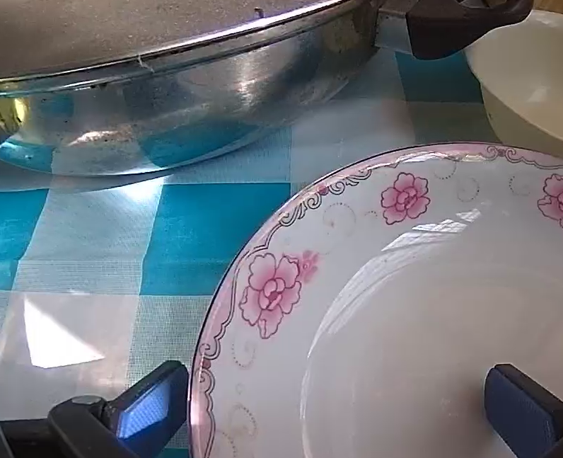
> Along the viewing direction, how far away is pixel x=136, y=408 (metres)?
0.111 metres.
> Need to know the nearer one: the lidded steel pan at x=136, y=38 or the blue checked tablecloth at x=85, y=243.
The lidded steel pan.
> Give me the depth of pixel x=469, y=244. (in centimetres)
17.5 centimetres.
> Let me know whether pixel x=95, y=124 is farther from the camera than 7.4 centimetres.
Yep.
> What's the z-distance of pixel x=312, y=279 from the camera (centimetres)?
16.4 centimetres.
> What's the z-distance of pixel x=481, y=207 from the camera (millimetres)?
176 millimetres.
